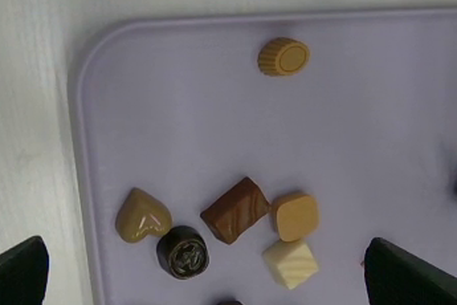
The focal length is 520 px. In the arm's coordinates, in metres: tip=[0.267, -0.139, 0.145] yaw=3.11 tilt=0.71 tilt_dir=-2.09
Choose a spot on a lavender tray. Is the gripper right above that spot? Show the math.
Lavender tray: at (388, 92)
Spot straight below the gripper: (112, 162)
Offset right in the image ≈ 0.169 m
Offset up in the image ≈ 0.030 m
Image right, in the arm's axes = (cos(yaw), sin(yaw)) = (cos(3.11), sin(3.11)) = (-1.000, 0.032)
Image up, in the arm's axes = (-sin(yaw), cos(yaw)) = (-0.032, -1.000)
Move = offset right · image right + offset up · image up = 0.169 · (-1.000, 0.032) + 0.030 · (-0.032, -1.000) = (-0.170, -0.025) m
New position = tip + move = (0.267, -0.139) + (-0.170, -0.025) = (0.097, -0.164) m
Length of the move = √((-0.170)² + (-0.025)²) = 0.172 m
Lined up (within 0.02 m)? 0.172 ≥ 0.02, so no
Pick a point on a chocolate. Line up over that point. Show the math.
Chocolate: at (236, 208)
Spot straight below the gripper: (112, 162)
Offset right in the image ≈ 0.063 m
Offset up in the image ≈ -0.028 m
Image right, in the arm's axes = (cos(yaw), sin(yaw)) = (cos(3.11), sin(3.11)) = (-1.000, 0.032)
Image up, in the arm's axes = (-sin(yaw), cos(yaw)) = (-0.032, -1.000)
Move = offset right · image right + offset up · image up = 0.063 · (-1.000, 0.032) + (-0.028) · (-0.032, -1.000) = (-0.062, 0.030) m
New position = tip + move = (0.267, -0.139) + (-0.062, 0.030) = (0.205, -0.109) m
Length of the move = √((-0.062)² + 0.030²) = 0.069 m
Lined up to begin with (within 0.02 m)? 0.069 ≥ 0.02, so no
